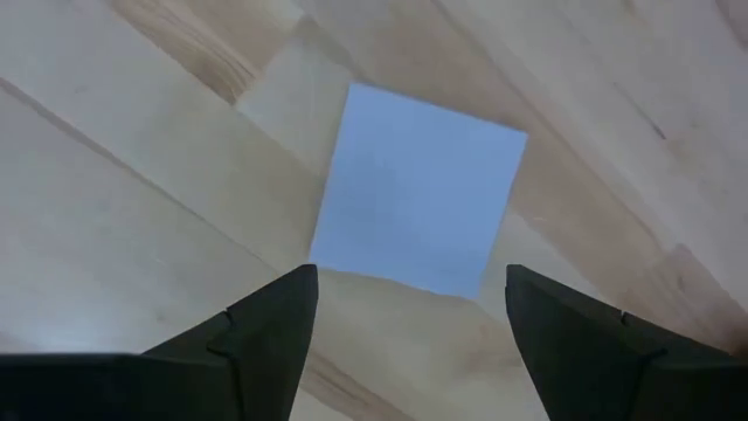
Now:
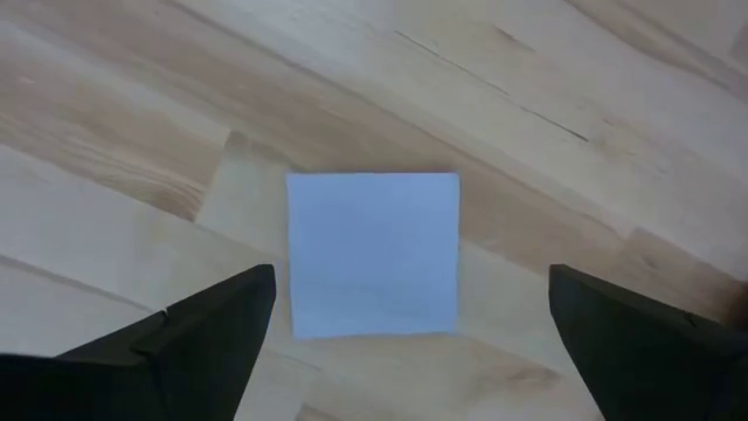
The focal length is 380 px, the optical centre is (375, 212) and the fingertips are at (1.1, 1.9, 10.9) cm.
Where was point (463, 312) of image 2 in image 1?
[485, 283]
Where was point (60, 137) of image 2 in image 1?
out of view
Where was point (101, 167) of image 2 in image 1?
[142, 10]
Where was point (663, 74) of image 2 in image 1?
out of view
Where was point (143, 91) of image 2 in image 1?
out of view
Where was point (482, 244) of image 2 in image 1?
[525, 217]
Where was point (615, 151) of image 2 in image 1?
[686, 156]
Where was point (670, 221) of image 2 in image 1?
[713, 245]
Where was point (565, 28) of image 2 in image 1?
[690, 6]
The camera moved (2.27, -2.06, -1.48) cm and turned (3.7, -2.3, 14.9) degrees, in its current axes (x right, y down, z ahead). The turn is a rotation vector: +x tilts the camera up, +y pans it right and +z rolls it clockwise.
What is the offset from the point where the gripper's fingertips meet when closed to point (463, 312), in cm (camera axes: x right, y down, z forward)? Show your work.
In image 1: (485, 283)
Lens distortion: small
With the camera's turn undone = (485, 283) rotated by (-3.7, 2.3, -14.9) degrees = (521, 276)
Disparity in x = 521 - 463 = 58 px
Pixels from centre = 521 - 375 = 146 px
Depth = (focal length · move right - pixels from centre · move ahead) / disparity = (380 · 2.27 - 146 · (-1.48)) / 58 = (862.6 - (-216.08)) / 58 = 1078.68 / 58 = 18.6 cm
Right of the camera = (x - centre x) · depth / focal length = (463 - 375) · 18.6 / 380 = 4.3 cm
Down from the camera = (y - centre y) · depth / focal length = (312 - 212) · 18.6 / 380 = 4.9 cm
From the fingertips = (right, down, depth) - fingertips = (4.3, 4.9, 18.6) - (1.1, 1.9, 10.9) = (3.2, 3.0, 7.7) cm
Between the fingers? no
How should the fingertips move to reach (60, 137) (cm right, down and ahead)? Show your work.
In image 1: out of view, so can't triangulate
Depth by eye ≈ 14.8 cm
Right of the camera ≈ -12.4 cm
Down from the camera ≈ -3.0 cm
From the fingertips = (right, down, depth) - fingertips = (-12.4, -3.0, 14.8) - (1.1, 1.9, 10.9) = (-13.5, -4.9, 3.9) cm
Between the fingers? no
